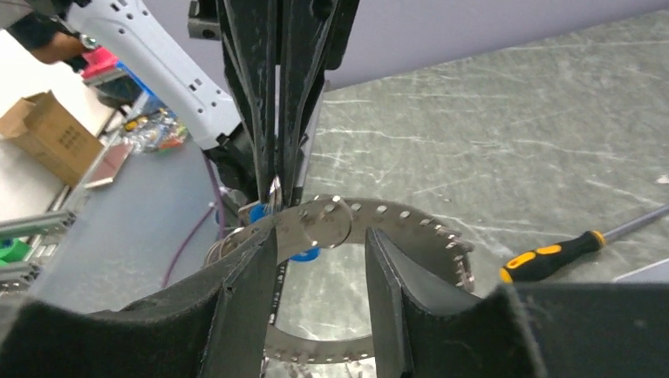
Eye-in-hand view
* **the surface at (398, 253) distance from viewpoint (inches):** 4.3
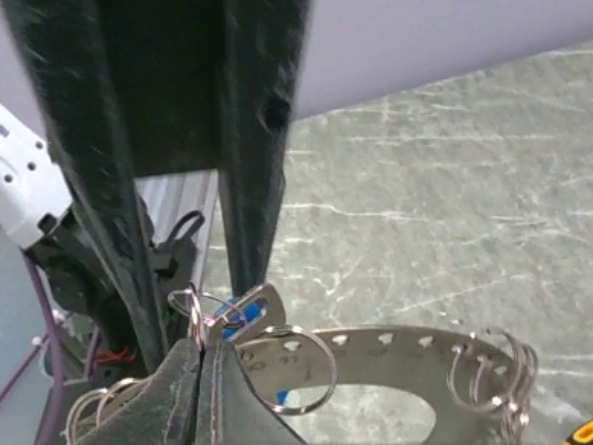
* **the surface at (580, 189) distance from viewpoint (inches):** 21.0
